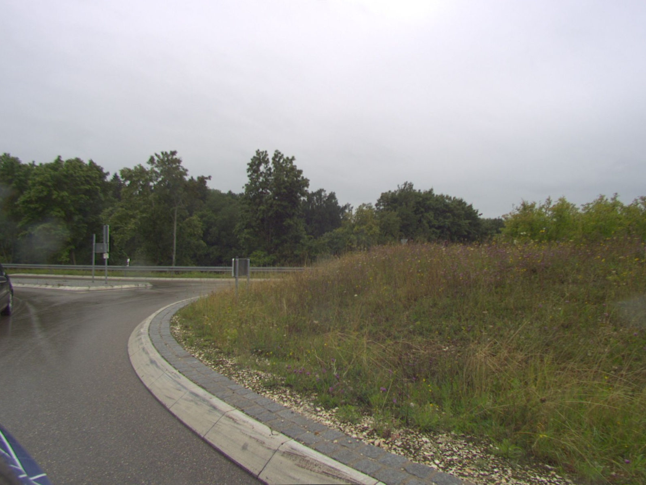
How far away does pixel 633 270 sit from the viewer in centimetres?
533

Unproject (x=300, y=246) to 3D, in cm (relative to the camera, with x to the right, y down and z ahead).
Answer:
(-246, 39, 4387)

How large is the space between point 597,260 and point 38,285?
23671mm

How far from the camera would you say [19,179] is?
44.9m

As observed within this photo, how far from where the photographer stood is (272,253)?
38.9 meters

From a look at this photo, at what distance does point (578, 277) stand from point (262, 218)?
32606 mm

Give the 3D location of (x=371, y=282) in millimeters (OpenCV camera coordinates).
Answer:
(1056, 837, 8743)

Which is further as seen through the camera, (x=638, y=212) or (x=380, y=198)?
(x=380, y=198)

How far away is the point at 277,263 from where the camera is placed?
36.5 m

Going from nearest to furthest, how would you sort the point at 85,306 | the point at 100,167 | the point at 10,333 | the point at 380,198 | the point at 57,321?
the point at 10,333
the point at 57,321
the point at 85,306
the point at 100,167
the point at 380,198

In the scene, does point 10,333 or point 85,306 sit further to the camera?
point 85,306

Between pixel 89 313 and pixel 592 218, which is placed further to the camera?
pixel 89 313

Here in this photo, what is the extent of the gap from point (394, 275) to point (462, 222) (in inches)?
2256

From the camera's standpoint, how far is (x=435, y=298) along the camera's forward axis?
6.87 metres

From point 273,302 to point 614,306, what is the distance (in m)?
6.06

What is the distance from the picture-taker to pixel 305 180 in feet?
137

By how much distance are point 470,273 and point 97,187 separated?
4922 centimetres

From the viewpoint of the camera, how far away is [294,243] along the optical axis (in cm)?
3647

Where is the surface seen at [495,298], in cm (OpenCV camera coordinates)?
(257, 81, 598)

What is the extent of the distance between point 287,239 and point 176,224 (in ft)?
41.0

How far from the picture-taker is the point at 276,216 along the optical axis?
1440 inches

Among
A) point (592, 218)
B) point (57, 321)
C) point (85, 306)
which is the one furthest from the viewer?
point (85, 306)

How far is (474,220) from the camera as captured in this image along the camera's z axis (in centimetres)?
6606
